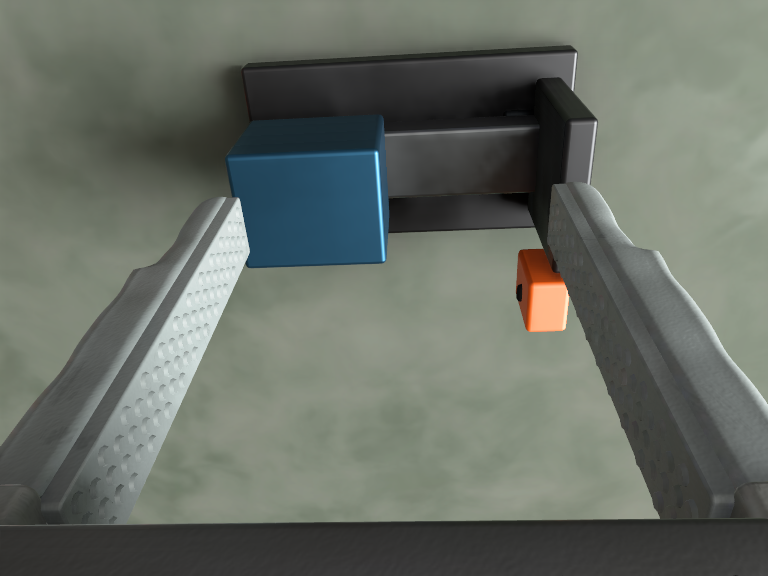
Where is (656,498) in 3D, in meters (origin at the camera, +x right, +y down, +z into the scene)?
(0.040, 0.031, 0.092)

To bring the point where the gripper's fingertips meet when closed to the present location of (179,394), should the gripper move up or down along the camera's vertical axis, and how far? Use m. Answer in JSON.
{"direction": "down", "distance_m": 0.039}

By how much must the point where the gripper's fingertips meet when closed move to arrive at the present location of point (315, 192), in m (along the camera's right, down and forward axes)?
(-0.028, -0.016, 0.057)

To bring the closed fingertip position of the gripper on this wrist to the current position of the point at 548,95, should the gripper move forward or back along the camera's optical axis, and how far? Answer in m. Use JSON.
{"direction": "forward", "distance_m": 0.070}

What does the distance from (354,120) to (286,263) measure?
2.46 inches

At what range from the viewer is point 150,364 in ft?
0.355

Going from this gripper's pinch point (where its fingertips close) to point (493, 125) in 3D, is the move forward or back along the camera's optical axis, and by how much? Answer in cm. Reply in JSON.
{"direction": "forward", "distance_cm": 8.9}

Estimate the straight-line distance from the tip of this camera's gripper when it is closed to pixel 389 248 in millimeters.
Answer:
149

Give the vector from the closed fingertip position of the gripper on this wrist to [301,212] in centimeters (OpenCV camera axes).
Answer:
(-3.3, -0.9, 6.1)

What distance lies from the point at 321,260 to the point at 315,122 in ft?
0.182

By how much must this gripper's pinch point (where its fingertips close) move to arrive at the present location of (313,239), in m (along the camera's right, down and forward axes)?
(-0.029, 0.000, 0.067)

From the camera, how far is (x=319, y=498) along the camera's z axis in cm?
41.7

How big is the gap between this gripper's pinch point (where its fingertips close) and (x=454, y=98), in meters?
0.118

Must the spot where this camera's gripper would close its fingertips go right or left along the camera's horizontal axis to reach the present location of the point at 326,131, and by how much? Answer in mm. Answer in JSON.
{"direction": "left", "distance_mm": 25}

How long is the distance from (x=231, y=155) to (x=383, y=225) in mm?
59

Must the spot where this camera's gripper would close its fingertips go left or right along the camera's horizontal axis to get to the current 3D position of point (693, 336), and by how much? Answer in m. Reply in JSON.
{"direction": "right", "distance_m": 0.047}

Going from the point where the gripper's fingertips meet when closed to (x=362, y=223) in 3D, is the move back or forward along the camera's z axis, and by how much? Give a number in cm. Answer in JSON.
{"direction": "forward", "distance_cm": 6.3}

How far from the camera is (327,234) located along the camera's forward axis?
23.3 centimetres

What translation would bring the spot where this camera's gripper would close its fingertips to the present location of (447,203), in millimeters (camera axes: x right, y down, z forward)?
(26, -21, 123)

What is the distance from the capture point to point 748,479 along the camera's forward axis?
0.076 meters
